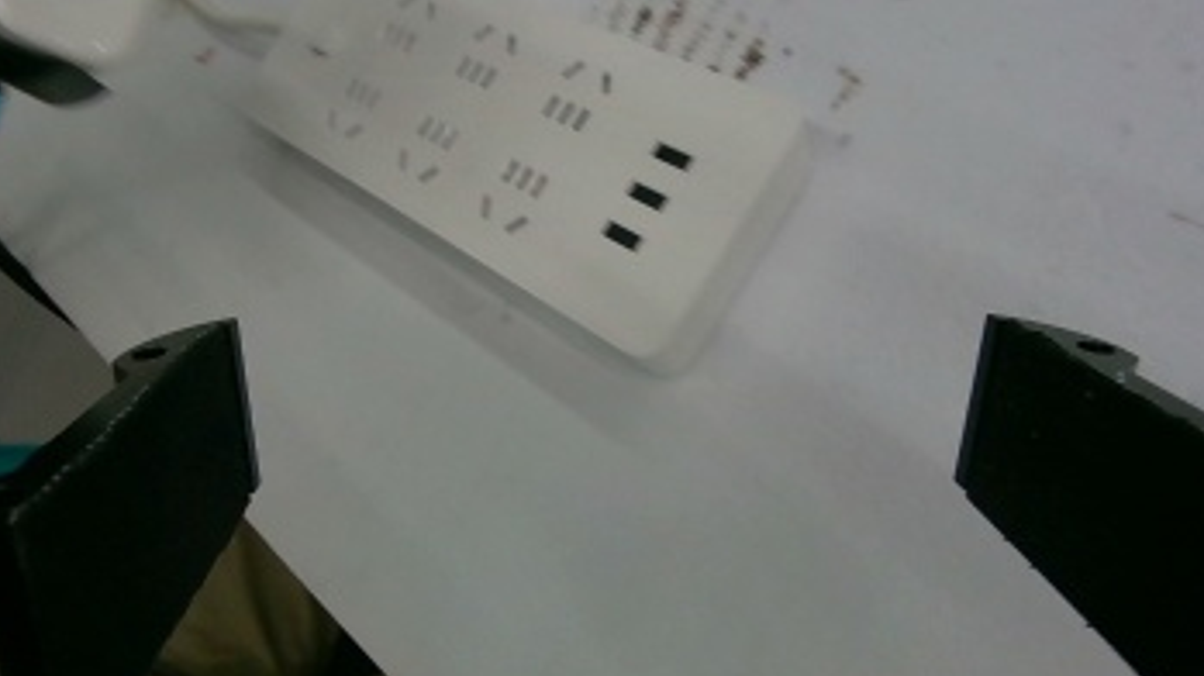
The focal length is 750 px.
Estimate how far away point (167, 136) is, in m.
0.372
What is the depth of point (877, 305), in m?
0.213
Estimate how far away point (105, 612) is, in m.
0.067
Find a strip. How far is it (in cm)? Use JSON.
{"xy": [536, 146], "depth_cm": 24.2}
